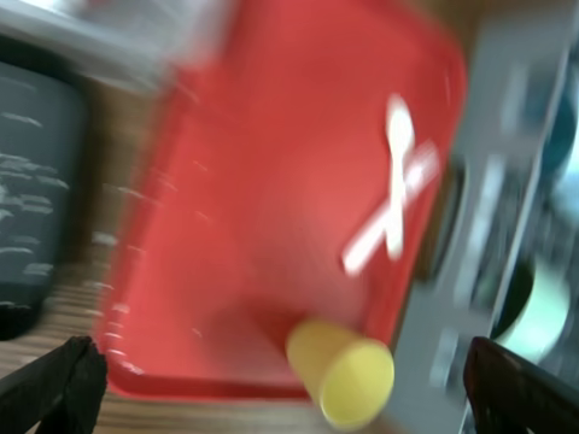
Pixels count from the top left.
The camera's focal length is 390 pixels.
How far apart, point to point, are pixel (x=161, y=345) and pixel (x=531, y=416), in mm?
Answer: ~312mm
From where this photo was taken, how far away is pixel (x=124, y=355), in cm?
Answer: Depth: 31.9cm.
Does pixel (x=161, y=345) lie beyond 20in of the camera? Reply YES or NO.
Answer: NO
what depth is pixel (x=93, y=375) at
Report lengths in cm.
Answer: Close to 9.0cm.
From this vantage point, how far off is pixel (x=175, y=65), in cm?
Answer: Somewhere near 30.1cm.
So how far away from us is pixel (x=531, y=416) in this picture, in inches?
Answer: 2.8in.
